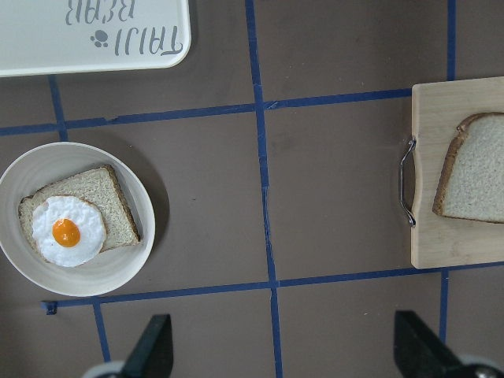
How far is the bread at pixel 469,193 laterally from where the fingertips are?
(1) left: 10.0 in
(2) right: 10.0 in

(2)

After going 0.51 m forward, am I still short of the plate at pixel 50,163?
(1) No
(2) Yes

(1)

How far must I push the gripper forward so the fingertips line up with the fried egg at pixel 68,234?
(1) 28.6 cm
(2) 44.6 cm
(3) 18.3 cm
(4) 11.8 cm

(1)

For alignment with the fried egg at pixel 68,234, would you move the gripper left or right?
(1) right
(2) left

(2)

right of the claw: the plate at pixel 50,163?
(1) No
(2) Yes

(1)

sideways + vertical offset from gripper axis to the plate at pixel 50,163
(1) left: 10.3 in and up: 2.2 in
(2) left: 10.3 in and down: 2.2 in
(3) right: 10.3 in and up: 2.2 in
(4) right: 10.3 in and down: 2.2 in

(1)

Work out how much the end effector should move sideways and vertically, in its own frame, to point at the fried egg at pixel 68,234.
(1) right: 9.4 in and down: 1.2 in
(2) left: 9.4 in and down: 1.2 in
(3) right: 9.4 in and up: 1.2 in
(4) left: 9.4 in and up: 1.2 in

(2)

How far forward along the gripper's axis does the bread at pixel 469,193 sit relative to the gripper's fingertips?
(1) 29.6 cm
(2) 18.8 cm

(1)

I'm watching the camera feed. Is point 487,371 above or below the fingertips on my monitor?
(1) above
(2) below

(2)

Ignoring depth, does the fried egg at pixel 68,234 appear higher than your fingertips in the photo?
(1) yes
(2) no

(1)

